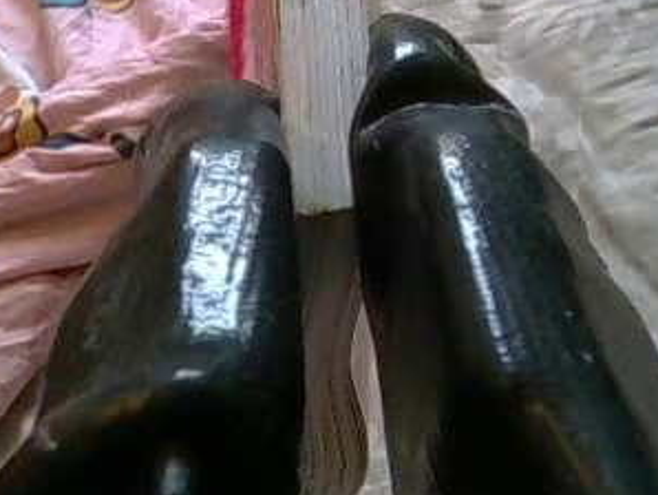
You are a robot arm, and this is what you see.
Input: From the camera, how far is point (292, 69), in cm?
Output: 7.5 cm
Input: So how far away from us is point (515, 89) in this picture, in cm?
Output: 54.8 cm
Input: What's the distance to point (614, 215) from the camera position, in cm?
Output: 48.5 cm
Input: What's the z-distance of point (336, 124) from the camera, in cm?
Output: 7.6 cm
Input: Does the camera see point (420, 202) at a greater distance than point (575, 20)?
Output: no
